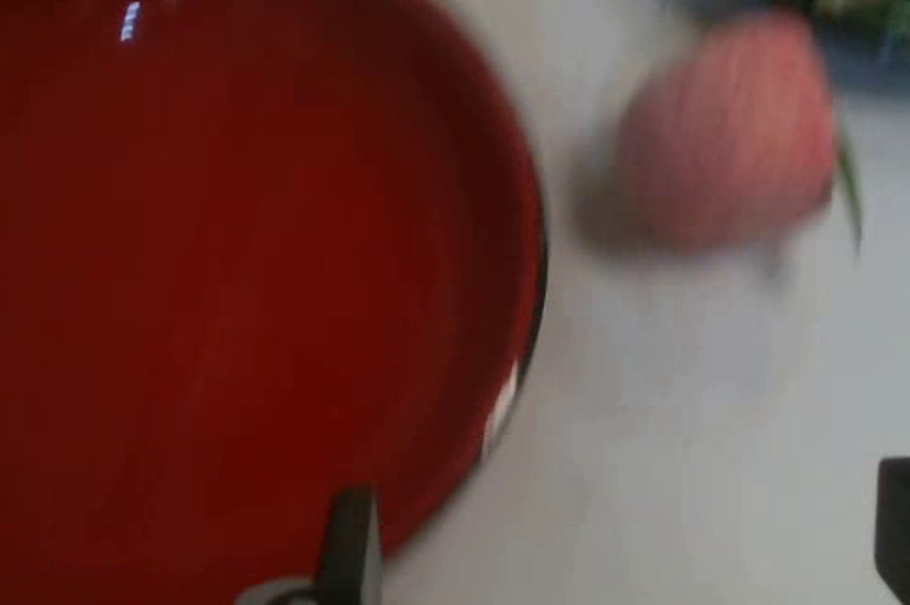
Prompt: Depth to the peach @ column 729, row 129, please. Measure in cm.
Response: 34.8 centimetres.

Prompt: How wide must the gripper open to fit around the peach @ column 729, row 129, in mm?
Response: 68 millimetres.

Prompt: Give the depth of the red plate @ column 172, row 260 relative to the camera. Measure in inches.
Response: 15.3 inches.

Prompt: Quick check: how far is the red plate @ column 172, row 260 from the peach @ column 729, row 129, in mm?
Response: 188 millimetres.

